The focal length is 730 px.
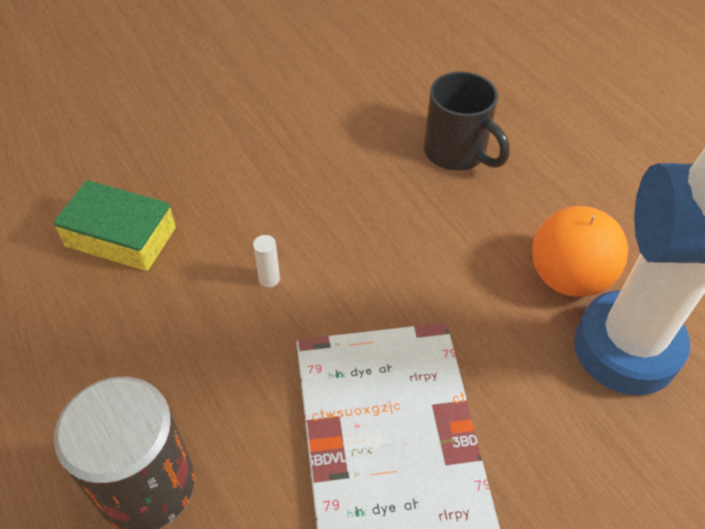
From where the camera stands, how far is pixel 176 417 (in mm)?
596

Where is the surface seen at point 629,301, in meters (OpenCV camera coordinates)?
(0.214, 0.028, 0.564)

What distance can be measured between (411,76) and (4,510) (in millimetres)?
610

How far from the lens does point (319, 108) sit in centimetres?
82.5

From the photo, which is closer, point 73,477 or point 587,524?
point 73,477

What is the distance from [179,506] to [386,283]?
0.876 feet

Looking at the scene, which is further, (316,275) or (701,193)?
(316,275)

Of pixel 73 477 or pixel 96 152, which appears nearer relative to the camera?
pixel 73 477

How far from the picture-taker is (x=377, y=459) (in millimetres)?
565

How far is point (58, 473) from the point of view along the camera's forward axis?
1.861ft

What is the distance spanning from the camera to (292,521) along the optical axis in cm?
54.7

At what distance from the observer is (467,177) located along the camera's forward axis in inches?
30.04

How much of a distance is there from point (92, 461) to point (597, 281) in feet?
1.387

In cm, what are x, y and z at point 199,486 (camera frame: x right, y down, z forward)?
(-11.7, 17.0, 56.2)

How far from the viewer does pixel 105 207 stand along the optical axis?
2.245 feet

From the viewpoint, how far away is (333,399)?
1.952 ft

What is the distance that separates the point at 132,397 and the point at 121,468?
4.9 centimetres
